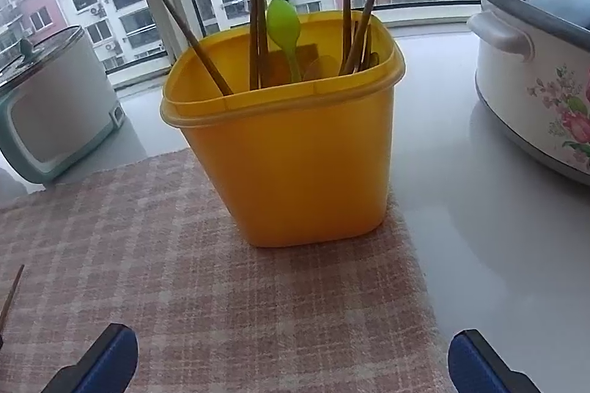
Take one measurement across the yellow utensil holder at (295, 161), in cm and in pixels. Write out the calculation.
Actual size ~ 11.9 cm
Opposite edges: (189, 145), (392, 117)
Size in pixels = sqrt((392 - 189)**2 + (145 - 117)**2) = 205 px
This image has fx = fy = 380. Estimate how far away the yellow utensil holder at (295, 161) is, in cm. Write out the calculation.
Depth = focal length * actual size / size in pixels = 380 * 11.9 / 205 = 22.1 cm
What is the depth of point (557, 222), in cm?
25.6
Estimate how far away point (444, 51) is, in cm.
46.4
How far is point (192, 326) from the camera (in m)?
0.26
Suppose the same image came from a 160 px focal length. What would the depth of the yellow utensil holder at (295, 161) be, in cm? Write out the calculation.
Depth = focal length * actual size / size in pixels = 160 * 11.9 / 205 = 9.3 cm
